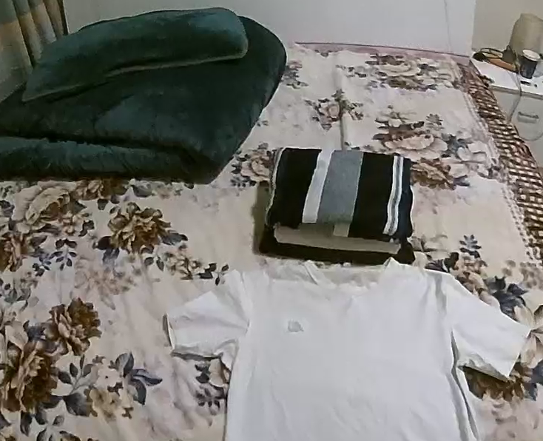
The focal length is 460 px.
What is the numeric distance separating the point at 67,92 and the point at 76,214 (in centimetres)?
42.2

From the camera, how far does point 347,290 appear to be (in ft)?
2.831

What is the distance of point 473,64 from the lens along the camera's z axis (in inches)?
70.07

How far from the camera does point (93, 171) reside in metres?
1.167

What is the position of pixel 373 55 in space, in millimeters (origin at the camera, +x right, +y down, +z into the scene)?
(417, -707, 1778)

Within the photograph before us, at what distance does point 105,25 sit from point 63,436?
129.3 cm

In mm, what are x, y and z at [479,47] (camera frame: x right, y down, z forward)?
(979, -884, 1923)

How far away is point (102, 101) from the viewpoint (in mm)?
1196

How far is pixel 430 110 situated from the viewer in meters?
1.425

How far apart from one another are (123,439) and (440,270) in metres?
0.705

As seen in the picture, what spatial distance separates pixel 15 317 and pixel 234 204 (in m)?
0.565

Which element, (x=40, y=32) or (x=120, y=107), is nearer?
(x=120, y=107)

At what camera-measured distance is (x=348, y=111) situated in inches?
55.38

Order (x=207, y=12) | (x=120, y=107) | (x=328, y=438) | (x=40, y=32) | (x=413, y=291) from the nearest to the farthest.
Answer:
(x=328, y=438)
(x=413, y=291)
(x=120, y=107)
(x=207, y=12)
(x=40, y=32)

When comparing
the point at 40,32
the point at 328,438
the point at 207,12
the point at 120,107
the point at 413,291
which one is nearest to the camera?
the point at 328,438

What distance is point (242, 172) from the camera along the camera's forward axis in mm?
1165

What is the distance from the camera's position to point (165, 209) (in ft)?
3.515

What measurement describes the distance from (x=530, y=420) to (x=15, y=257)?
117.2 centimetres

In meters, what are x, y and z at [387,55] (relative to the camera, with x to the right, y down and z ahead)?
(0.472, -0.708, 1.774)

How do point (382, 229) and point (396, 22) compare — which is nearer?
point (382, 229)

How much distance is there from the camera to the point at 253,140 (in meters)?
1.275

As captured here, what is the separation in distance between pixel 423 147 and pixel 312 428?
0.888 meters

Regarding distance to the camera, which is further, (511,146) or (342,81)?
(342,81)
